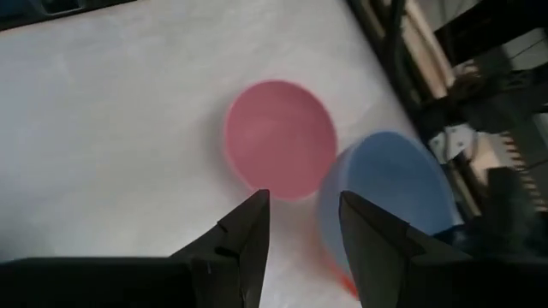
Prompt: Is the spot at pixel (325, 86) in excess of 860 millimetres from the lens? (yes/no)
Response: No

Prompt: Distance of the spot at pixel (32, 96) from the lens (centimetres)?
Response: 31.5 centimetres

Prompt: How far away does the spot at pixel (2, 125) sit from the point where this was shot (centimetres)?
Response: 29.9 centimetres

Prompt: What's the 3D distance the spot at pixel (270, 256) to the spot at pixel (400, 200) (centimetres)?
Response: 19.2 centimetres

